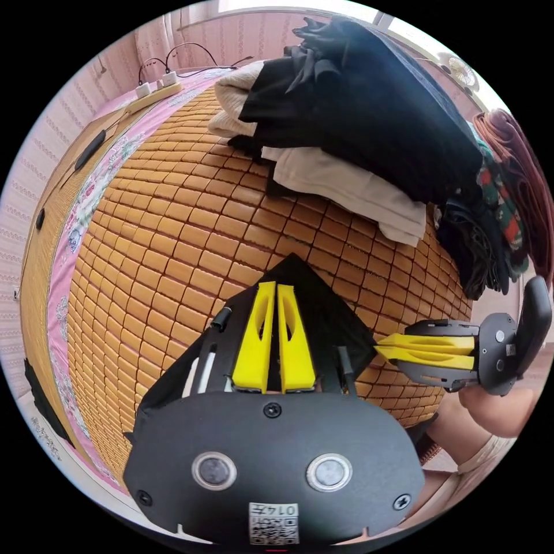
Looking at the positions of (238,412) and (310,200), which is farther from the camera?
(310,200)

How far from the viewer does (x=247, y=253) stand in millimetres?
203

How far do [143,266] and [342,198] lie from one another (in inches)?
11.42

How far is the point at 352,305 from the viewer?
0.686 ft

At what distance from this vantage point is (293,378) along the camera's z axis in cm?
6.0

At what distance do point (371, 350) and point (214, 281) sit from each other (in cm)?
23.7

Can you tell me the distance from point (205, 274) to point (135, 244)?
0.14 meters

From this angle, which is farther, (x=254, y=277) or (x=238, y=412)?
(x=254, y=277)

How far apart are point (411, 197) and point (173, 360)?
0.40 metres

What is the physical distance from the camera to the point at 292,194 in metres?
0.20

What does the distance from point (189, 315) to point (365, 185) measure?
0.903ft

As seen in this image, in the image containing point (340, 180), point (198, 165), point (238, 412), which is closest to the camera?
point (238, 412)

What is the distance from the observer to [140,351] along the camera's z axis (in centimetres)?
17.9

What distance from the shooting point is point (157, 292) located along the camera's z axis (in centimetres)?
18.9

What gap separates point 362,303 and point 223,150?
12.97 inches

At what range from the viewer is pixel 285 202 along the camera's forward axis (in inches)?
8.34

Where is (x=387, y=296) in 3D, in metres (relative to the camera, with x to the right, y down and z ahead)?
(0.164, 0.022, 0.214)

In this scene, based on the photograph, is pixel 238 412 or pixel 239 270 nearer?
pixel 238 412

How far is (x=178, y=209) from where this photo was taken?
0.20m

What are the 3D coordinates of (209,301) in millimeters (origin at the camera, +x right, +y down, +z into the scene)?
(-90, 24, 195)

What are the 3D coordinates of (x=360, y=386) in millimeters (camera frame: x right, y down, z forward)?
(125, 160, 201)

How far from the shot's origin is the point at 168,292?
0.626 ft

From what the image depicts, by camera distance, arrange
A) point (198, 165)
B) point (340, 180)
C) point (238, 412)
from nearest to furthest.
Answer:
point (238, 412) → point (340, 180) → point (198, 165)
